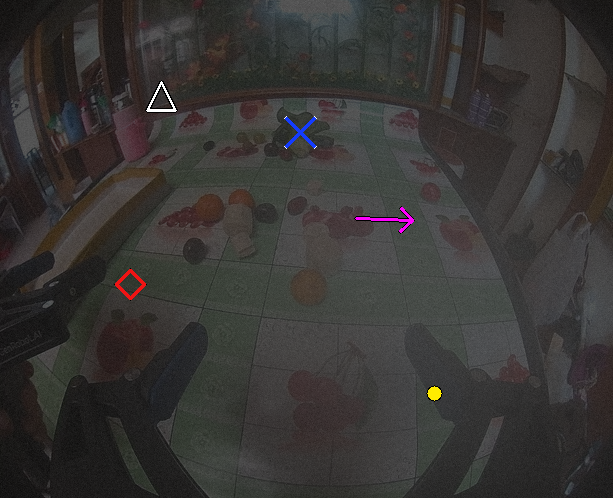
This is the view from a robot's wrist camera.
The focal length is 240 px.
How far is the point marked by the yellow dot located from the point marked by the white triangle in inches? approx. 66.3in
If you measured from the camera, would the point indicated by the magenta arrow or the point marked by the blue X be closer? the point indicated by the magenta arrow
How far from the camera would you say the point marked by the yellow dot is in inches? approx. 2.8in
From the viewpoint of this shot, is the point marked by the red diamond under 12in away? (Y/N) Y
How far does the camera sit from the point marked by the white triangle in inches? approx. 39.6in
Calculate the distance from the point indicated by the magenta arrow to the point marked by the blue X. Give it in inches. approx. 10.0in
